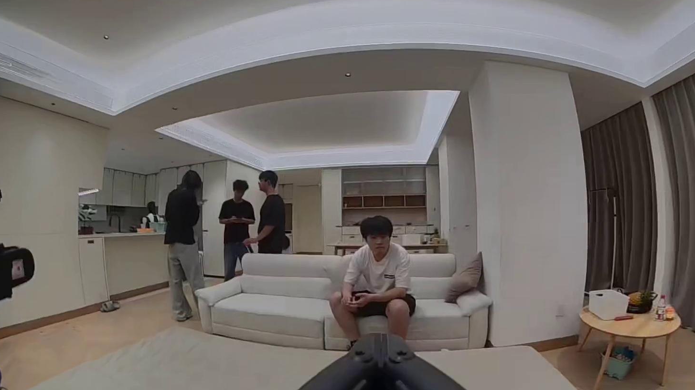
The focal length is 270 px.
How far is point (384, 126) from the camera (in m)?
4.477
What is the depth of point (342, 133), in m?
4.787
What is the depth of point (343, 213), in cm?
622.7
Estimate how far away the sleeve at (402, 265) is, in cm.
191.9
